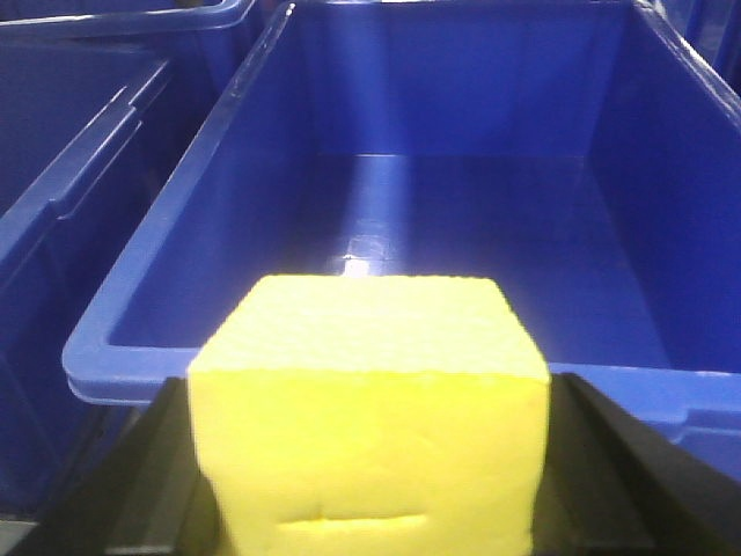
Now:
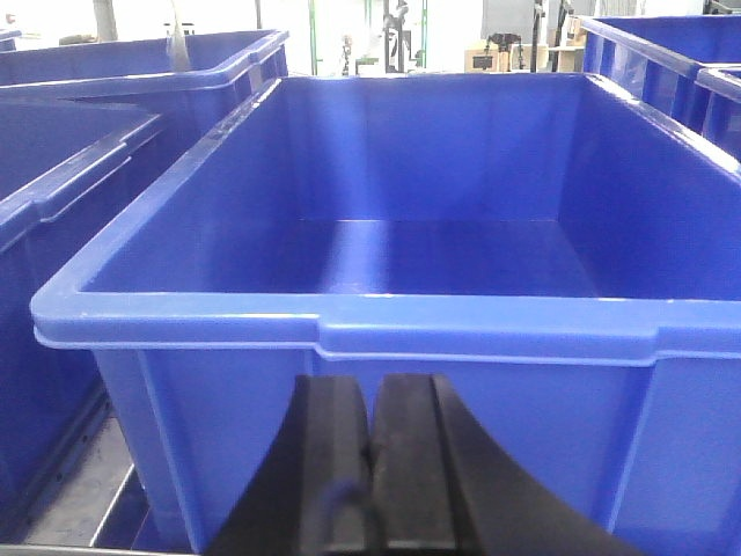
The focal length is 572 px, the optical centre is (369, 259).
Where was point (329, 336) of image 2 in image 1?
hidden
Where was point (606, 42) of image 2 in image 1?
out of view
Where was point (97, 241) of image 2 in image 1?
[119, 268]
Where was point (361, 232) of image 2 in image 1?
[381, 170]
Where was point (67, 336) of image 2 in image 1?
[101, 395]
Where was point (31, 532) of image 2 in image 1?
hidden
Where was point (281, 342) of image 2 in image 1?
hidden
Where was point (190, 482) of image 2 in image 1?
hidden
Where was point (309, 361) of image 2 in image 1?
hidden
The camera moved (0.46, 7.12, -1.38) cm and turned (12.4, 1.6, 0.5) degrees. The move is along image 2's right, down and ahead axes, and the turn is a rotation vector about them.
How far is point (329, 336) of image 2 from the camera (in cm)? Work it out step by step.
In image 1: hidden, so can't triangulate
Estimated depth: about 21.1 cm
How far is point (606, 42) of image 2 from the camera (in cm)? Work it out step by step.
In image 1: out of view, so can't triangulate
Estimated depth: about 92.3 cm
